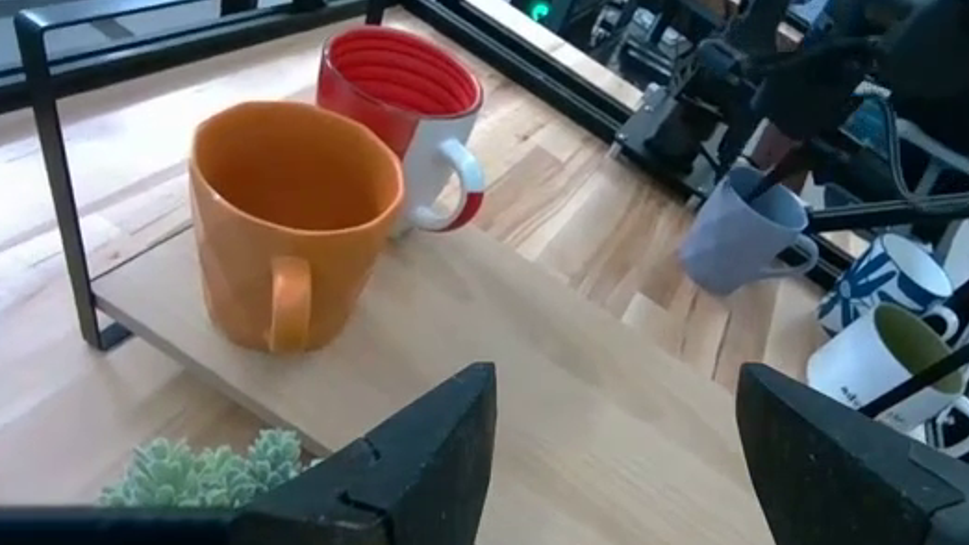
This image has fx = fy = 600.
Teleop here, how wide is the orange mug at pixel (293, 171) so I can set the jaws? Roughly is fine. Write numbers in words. eight centimetres
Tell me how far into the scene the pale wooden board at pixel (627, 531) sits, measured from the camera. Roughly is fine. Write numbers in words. thirty-two centimetres
